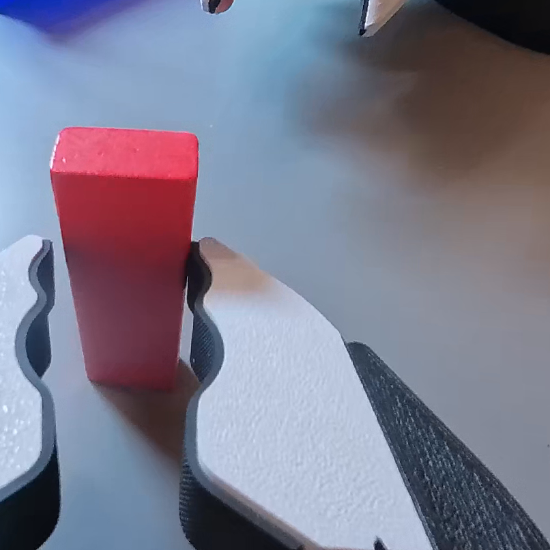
<question>what is distance of the surface at (295, 145) to the camera</question>
<answer>About 259 mm</answer>
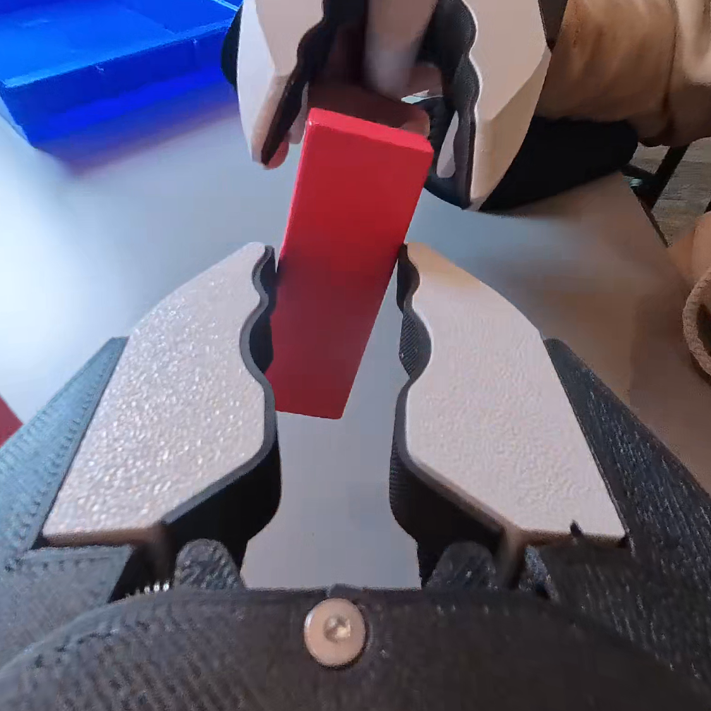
<question>what is distance of the surface at (594, 325) to the camera</question>
<answer>About 273 mm</answer>
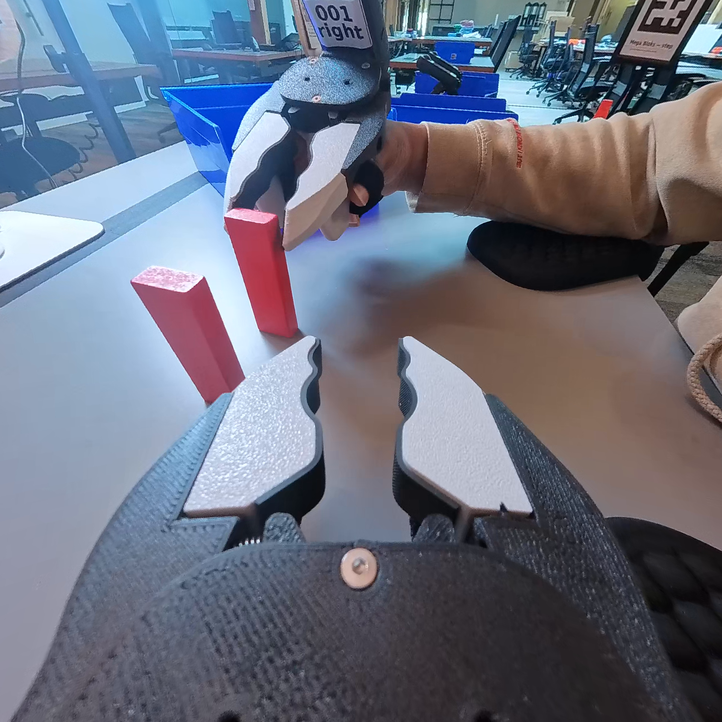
<question>what is distance of the surface at (300, 312) to the camera</question>
<answer>About 262 mm</answer>
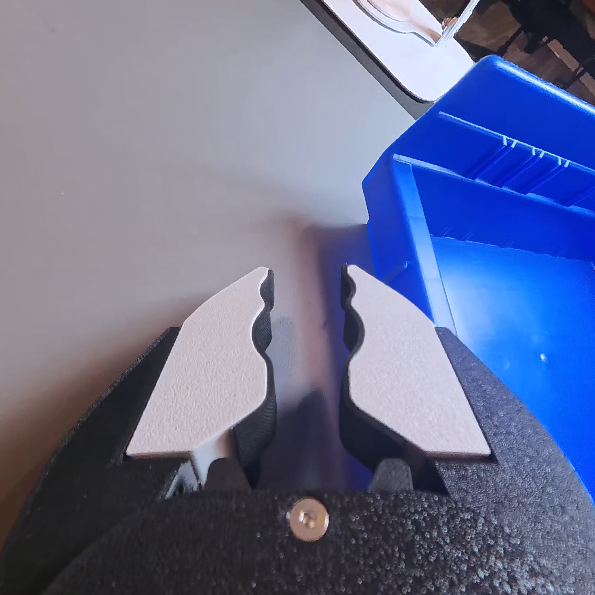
<question>what is distance of the surface at (244, 40) to the camera</question>
<answer>About 230 mm</answer>
